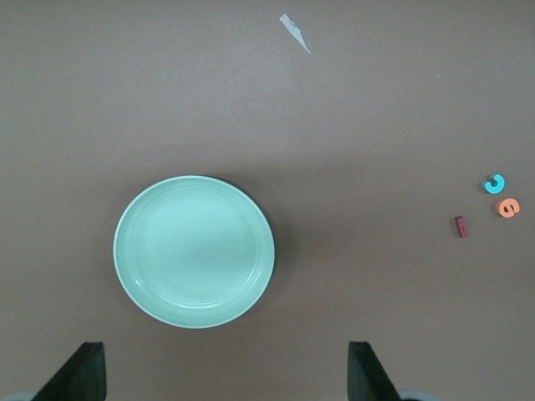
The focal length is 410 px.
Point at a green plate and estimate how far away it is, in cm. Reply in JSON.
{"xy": [192, 241], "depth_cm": 52.2}
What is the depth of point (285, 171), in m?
0.515
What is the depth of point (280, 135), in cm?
50.6
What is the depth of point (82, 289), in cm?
53.6
